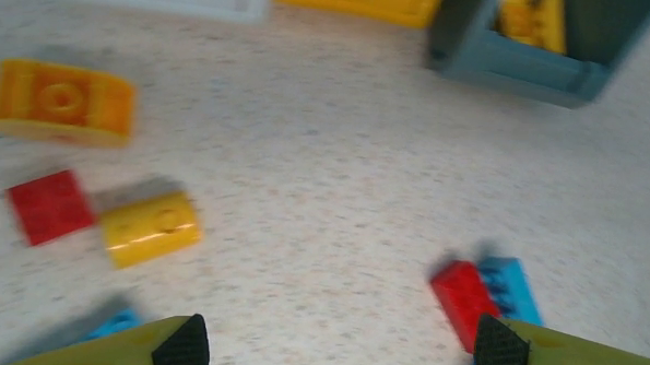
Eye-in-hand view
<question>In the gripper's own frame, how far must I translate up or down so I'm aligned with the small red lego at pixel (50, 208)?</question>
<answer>3.6 centimetres down</answer>
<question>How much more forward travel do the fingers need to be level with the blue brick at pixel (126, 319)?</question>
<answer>9.6 centimetres</answer>
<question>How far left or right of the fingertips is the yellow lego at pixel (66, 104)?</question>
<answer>13.6 centimetres left</answer>
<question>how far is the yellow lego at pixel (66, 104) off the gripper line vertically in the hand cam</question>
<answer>1.3 centimetres up</answer>
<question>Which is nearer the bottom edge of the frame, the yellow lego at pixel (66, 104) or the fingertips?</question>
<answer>the fingertips</answer>
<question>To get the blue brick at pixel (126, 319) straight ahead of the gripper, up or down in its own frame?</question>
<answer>down</answer>
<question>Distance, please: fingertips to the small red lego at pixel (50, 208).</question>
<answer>19.2 centimetres</answer>
